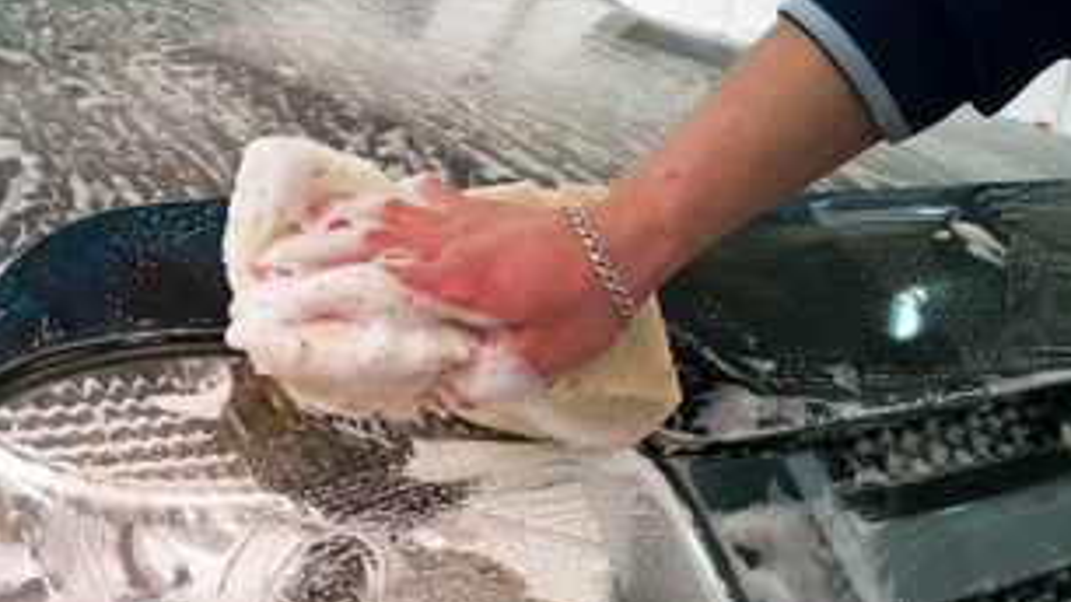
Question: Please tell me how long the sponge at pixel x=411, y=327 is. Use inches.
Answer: 9.2 inches

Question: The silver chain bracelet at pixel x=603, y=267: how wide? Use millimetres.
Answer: 6 millimetres

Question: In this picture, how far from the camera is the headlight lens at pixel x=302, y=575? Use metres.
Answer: 1.132 metres

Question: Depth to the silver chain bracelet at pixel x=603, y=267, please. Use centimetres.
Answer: 117.8 centimetres

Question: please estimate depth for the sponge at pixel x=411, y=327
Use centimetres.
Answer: 115.1 centimetres

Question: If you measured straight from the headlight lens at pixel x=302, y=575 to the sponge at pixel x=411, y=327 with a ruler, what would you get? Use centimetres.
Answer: 13.6 centimetres

